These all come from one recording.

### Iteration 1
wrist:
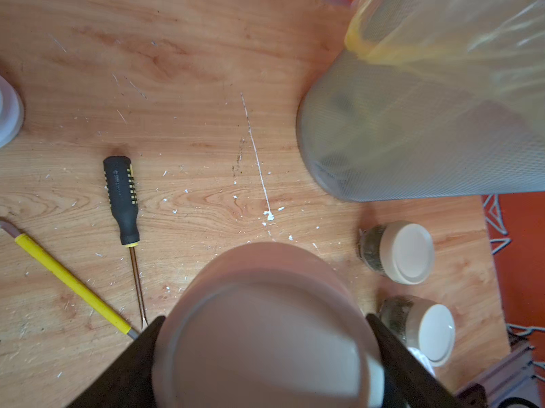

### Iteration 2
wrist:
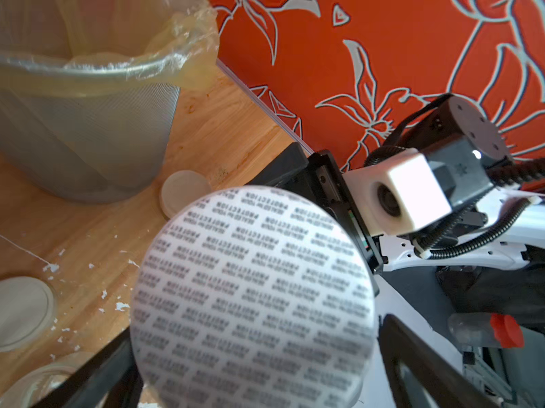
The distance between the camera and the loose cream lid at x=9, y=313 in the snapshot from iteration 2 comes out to 275mm.
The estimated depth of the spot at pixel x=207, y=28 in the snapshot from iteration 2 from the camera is 224mm.
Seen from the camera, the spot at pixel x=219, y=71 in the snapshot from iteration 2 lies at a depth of 629mm.
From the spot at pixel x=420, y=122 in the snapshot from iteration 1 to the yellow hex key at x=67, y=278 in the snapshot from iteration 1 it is 363mm.
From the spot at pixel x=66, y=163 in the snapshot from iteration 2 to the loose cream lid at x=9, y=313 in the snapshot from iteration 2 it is 188mm.
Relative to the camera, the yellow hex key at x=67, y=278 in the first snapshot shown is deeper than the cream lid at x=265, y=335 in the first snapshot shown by 151mm.
